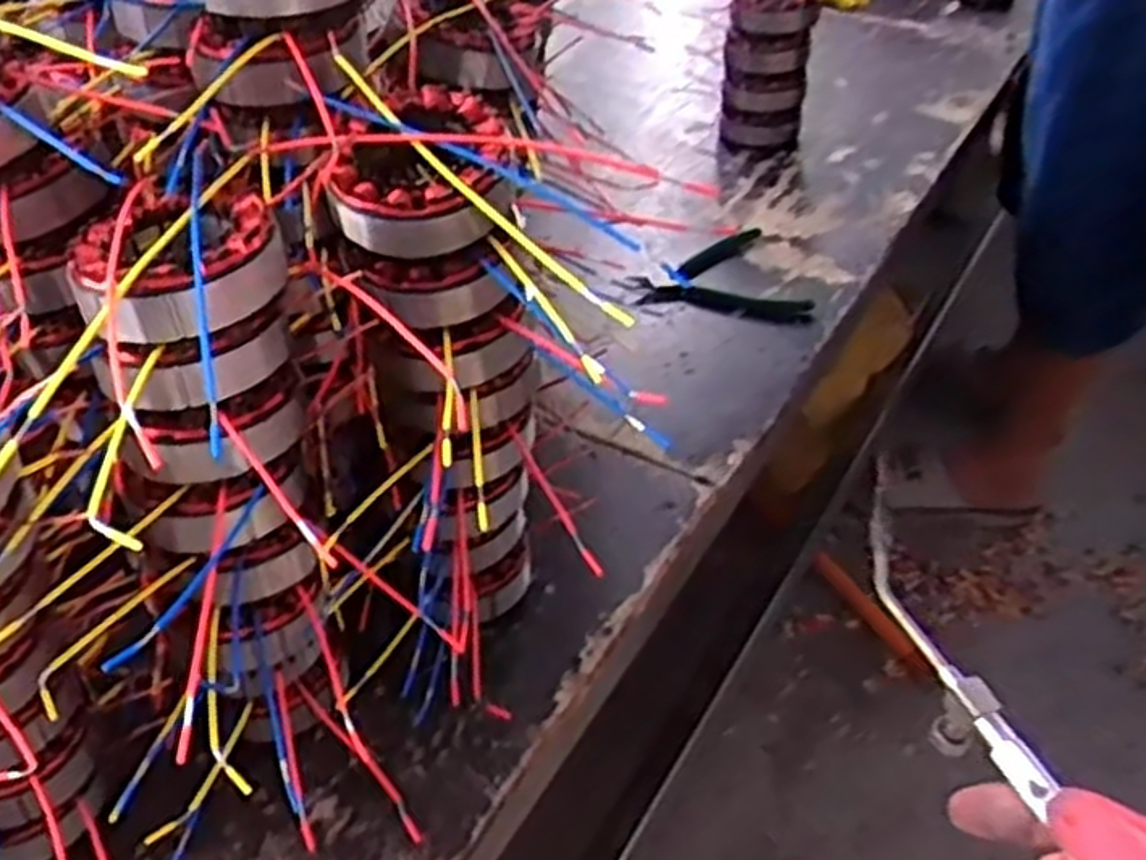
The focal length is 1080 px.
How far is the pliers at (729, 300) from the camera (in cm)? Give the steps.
Edges: (626, 280), (814, 306)
Physical span across the line of sight ≈ 16.8 cm
Span in the image = √((814 - 626)² + (306 - 280)²) = 190 px
Distance from the camera = focal length · physical span / span in the image = 1080 · 16.8 / 190 = 95.5 cm
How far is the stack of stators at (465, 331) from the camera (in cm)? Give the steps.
Edges: (419, 86), (485, 623)
Physical span across the line of sight ≈ 29.1 cm
Span in the image = √((485 - 419)² + (623 - 86)²) = 541 px
Distance from the camera = focal length · physical span / span in the image = 1080 · 29.1 / 541 = 58.1 cm
